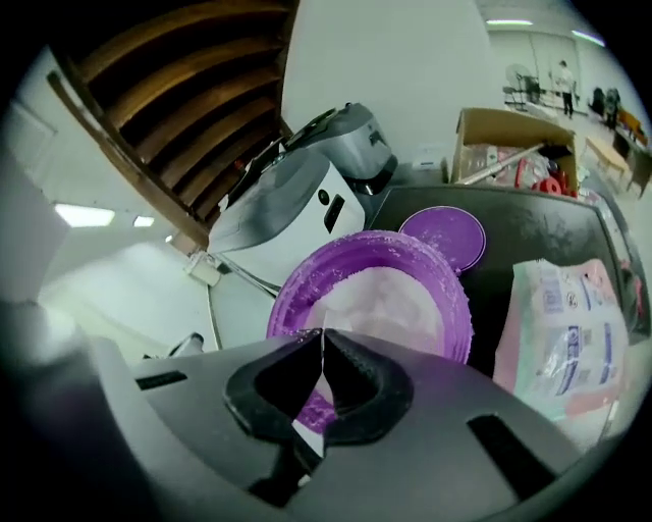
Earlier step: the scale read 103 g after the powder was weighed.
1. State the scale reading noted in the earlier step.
The scale read 103 g.
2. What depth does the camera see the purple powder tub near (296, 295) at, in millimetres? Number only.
163
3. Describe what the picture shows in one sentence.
A fisheye view from a gripper shows a purple container of whitish powder beside a matching purple lid, two grey and white appliances, a cardboard box of items and a plastic package, with a bright room behind.
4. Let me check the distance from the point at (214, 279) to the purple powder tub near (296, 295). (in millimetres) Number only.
4195
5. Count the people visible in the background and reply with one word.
One
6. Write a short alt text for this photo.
A gripper's dark fingers reach over a purple tub of pale powder on a dark surface.
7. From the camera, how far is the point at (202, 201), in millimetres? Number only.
1212
